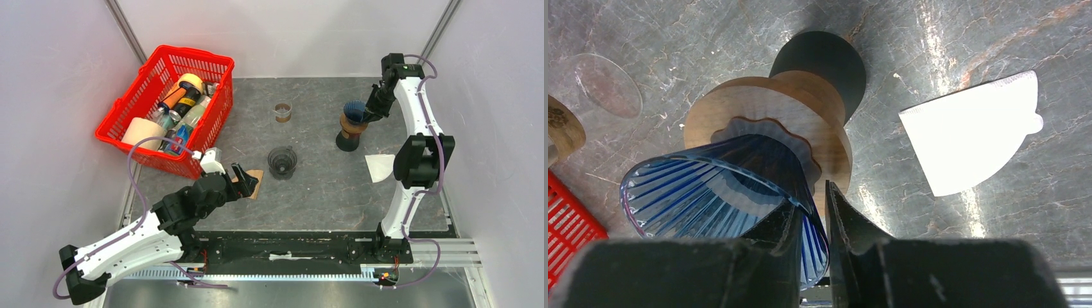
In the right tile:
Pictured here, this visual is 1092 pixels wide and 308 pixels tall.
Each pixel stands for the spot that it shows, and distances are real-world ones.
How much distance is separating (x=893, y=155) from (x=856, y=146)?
41mm

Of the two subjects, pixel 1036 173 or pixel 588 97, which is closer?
pixel 1036 173

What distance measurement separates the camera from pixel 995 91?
24.3 centimetres

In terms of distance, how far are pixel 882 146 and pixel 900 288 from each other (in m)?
0.283

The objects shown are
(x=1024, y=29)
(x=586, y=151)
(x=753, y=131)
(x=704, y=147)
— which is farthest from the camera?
(x=586, y=151)

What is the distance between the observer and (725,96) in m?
0.136

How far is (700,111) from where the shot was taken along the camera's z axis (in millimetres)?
145

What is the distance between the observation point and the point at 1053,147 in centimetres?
26.6

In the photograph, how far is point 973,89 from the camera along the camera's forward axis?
24.7 cm

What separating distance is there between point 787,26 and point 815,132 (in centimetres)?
15.7

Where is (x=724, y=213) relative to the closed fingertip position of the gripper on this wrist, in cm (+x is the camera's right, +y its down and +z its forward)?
(-5.3, 1.6, 1.0)

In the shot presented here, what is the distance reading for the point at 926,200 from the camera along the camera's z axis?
1.118 feet

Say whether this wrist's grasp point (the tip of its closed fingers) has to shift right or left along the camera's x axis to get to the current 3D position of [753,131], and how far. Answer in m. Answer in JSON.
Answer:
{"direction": "left", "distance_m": 0.031}

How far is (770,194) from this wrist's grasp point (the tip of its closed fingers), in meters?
0.031

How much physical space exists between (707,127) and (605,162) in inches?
15.78

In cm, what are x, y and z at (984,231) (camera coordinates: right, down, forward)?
(21.3, 9.9, 35.2)

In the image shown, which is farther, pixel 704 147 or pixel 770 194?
pixel 770 194

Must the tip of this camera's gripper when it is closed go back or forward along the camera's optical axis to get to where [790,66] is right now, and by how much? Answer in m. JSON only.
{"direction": "forward", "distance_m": 0.069}

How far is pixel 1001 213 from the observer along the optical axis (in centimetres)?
32.9

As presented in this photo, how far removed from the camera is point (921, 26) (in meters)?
0.227

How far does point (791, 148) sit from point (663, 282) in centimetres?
11.1

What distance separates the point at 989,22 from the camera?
21.6cm

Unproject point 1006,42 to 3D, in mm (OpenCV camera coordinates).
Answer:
(152, -91, 221)

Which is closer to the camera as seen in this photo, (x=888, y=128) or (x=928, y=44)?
(x=928, y=44)

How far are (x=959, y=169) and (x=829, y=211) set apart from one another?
0.240 metres

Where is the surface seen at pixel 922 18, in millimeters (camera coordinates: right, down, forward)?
(85, -111, 224)

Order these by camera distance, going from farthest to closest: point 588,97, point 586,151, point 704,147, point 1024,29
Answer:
point 586,151
point 588,97
point 1024,29
point 704,147
